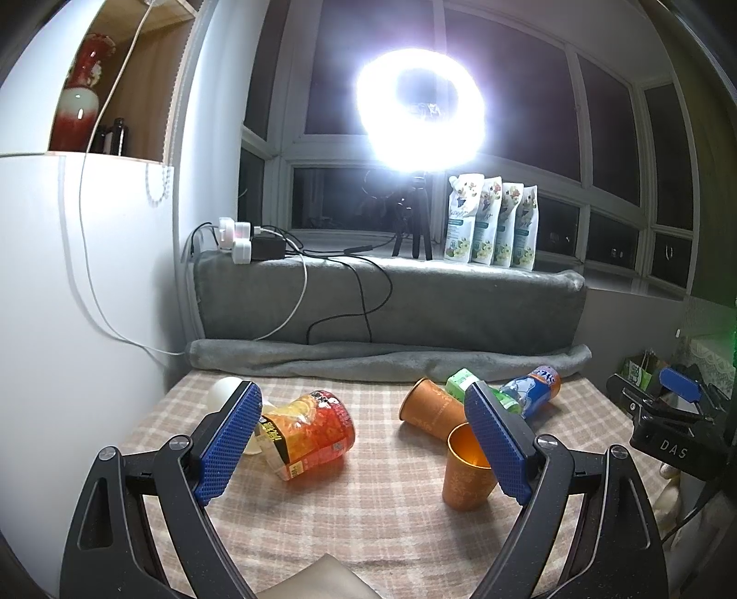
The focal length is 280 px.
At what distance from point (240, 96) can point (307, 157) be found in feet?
1.669

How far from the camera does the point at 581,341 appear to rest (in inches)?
20.62

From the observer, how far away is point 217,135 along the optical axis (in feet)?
1.736

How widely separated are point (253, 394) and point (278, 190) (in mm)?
1170

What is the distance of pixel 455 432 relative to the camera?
249 millimetres

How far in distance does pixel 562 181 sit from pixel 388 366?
1.388 metres

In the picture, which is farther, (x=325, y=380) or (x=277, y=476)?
(x=325, y=380)

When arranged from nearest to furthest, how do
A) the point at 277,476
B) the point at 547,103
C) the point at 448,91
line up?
the point at 277,476 → the point at 448,91 → the point at 547,103

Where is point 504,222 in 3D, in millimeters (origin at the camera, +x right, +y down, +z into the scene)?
(352, -209, 625)

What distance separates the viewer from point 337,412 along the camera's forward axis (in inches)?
11.38

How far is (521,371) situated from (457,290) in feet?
0.650

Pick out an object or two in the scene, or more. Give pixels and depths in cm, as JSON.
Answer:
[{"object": "red-orange snack container", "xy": [309, 433], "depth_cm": 26.3}]

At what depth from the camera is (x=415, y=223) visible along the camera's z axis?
21.11 inches

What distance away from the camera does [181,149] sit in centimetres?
40.7

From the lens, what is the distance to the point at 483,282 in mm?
484

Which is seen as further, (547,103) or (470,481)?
(547,103)

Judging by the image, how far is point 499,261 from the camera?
658 mm

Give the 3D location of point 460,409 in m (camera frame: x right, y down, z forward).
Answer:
(0.124, 0.131, 0.330)
